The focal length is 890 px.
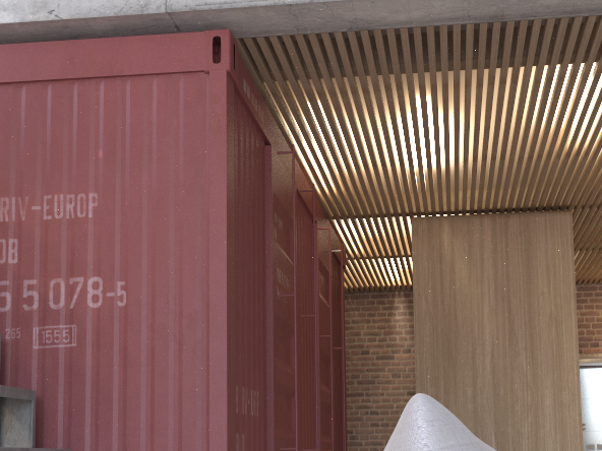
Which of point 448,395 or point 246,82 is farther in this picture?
point 448,395

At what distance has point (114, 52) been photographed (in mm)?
4962

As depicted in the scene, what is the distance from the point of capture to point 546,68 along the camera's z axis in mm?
5984

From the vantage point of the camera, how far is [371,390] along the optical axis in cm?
1195

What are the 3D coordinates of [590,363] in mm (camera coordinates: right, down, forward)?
(3661, 1719, 10940)

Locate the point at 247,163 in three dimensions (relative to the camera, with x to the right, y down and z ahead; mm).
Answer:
(-302, -351, 5296)

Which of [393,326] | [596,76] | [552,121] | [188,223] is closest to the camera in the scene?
[188,223]

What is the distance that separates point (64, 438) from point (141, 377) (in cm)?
50

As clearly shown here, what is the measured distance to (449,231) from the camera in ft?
27.2

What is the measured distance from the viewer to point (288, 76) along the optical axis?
5.59 meters

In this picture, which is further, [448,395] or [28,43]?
[448,395]

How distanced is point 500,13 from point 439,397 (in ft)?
13.4

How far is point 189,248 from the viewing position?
4636mm

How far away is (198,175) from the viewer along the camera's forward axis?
4.73 meters

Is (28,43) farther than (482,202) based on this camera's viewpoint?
No

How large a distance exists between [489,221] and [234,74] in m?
4.00

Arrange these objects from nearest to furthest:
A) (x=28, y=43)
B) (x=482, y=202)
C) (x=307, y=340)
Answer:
(x=28, y=43) < (x=307, y=340) < (x=482, y=202)

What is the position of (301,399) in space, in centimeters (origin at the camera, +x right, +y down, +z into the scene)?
(0, 130, 661)

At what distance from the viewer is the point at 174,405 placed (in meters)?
4.45

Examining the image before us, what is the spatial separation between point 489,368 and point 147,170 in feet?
14.0

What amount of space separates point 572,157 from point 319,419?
9.56 ft

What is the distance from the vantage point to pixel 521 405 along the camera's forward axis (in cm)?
776

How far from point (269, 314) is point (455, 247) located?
10.4 feet
